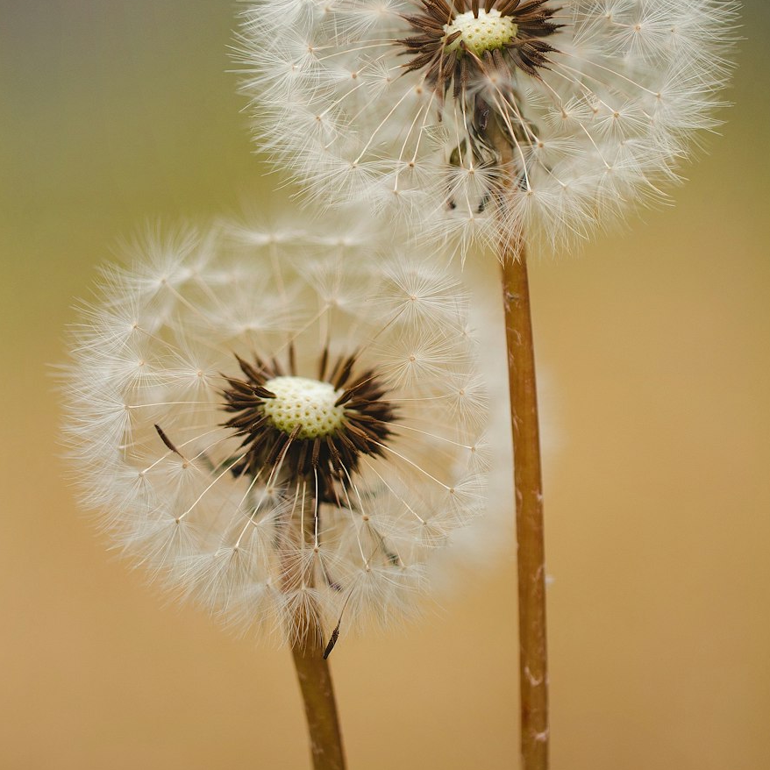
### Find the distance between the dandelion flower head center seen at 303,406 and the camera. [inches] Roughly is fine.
5 in

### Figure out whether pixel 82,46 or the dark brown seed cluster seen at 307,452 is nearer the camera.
The dark brown seed cluster seen at 307,452

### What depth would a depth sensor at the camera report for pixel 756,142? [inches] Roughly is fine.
6 in

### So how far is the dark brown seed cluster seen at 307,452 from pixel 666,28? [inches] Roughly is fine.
2 in

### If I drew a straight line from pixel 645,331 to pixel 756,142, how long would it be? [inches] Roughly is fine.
1 in

